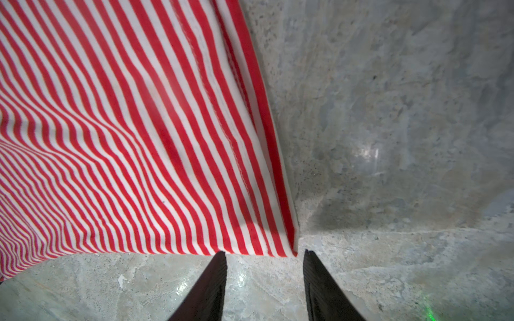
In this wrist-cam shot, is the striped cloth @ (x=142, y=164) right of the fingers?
no
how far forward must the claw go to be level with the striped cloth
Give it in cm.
3.7 cm
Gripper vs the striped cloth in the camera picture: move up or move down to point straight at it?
up
